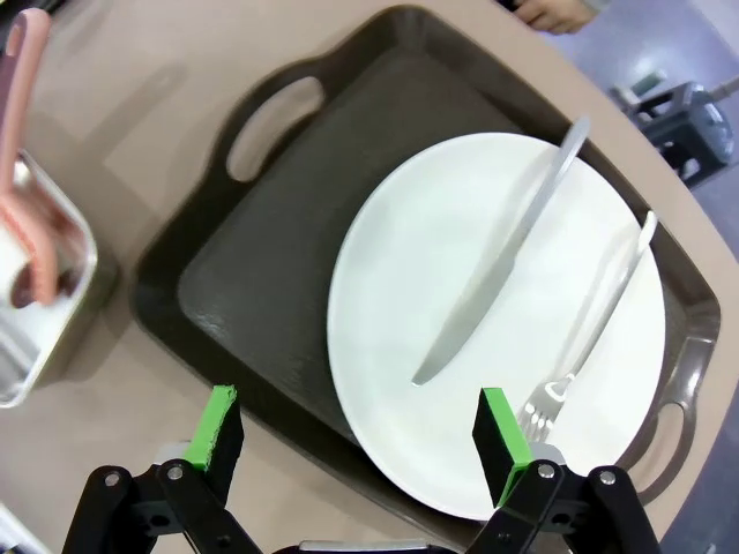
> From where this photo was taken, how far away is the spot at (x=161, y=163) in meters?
0.241 metres.
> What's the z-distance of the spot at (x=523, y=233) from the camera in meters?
0.271 metres.
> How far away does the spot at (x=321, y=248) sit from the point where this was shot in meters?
0.254 metres.
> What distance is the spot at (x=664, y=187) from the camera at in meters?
0.309 metres.
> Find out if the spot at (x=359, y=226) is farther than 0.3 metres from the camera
Nope.
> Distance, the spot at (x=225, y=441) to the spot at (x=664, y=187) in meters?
0.391 metres.
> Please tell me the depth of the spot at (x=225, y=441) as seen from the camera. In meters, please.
0.109 metres.
